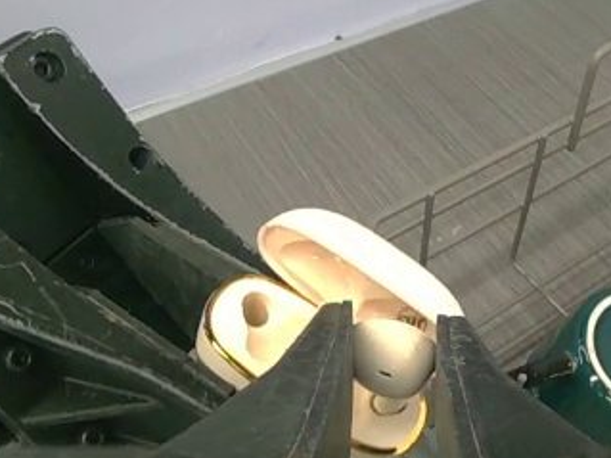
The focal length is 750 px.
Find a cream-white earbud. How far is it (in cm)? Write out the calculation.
Location: (393, 353)
Edge pixels: (394, 319), (394, 399)
Apparent size = 399 − 319 = 80 px
Actual size ≈ 1.5 cm
Depth = focal length × actual size / apparent size = 750 × 1.5 / 80 = 14.1 cm
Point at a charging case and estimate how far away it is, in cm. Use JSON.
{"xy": [324, 257], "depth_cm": 16.2}
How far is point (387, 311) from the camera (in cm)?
16.0
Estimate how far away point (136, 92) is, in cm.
72.0
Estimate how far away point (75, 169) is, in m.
0.19
